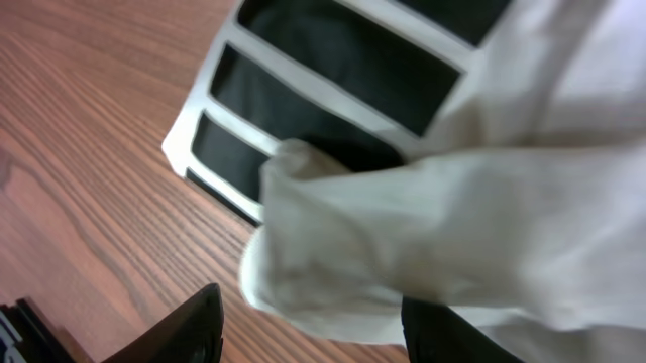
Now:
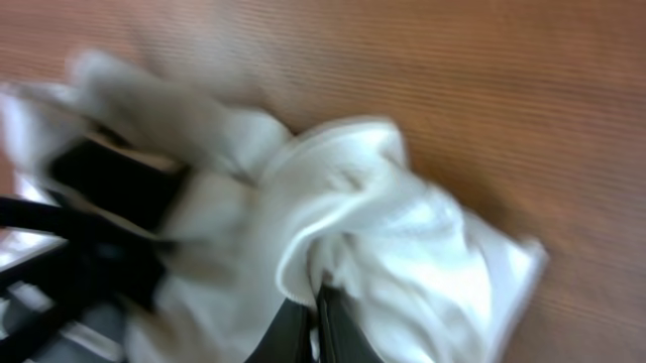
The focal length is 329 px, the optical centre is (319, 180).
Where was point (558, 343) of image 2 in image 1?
out of view
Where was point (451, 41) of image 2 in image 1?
out of view
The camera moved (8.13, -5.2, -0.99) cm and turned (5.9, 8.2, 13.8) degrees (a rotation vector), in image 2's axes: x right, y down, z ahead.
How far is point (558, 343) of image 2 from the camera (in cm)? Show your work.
Match in image 1: out of view, so can't triangulate
Estimated depth ≈ 12.1 cm
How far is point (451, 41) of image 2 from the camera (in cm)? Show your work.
Match in image 1: out of view, so can't triangulate
Estimated depth ≈ 12.6 cm
